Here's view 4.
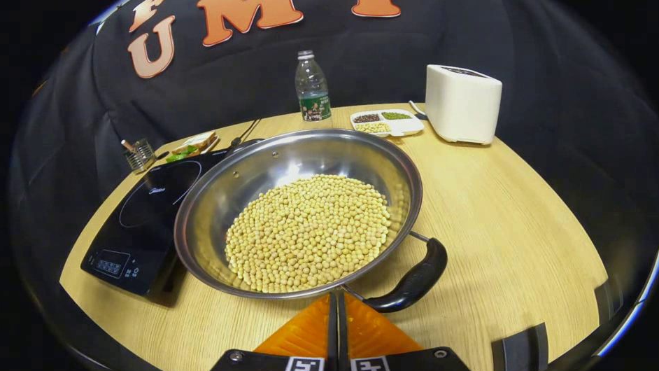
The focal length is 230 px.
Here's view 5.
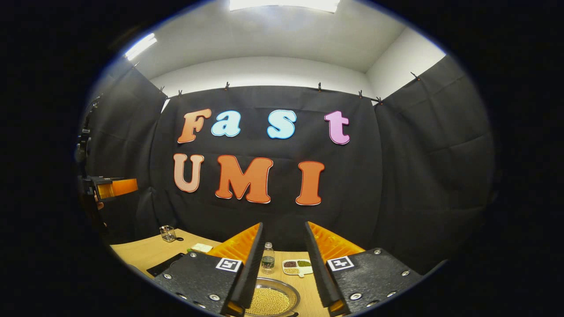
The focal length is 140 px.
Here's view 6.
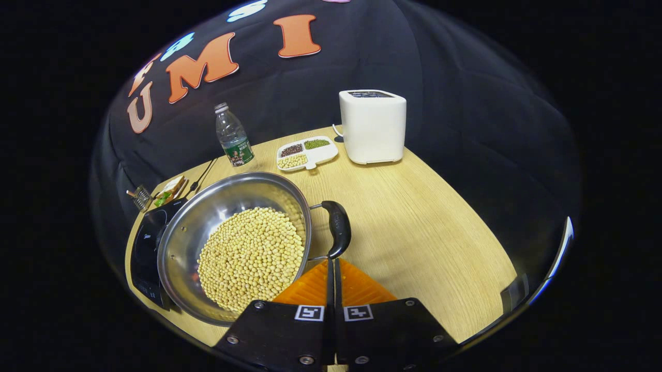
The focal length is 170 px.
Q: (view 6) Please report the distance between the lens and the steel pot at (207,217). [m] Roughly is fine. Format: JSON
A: {"value_m": 0.24}
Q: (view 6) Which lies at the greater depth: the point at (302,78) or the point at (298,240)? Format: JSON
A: {"value": "point at (302,78)"}
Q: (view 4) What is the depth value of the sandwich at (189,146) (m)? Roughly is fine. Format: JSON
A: {"value_m": 0.49}
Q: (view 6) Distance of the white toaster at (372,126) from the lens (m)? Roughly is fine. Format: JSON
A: {"value_m": 0.28}
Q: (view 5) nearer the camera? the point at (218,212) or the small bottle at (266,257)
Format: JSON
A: {"value": "small bottle at (266,257)"}
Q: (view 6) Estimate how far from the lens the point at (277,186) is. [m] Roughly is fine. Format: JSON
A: {"value_m": 0.24}
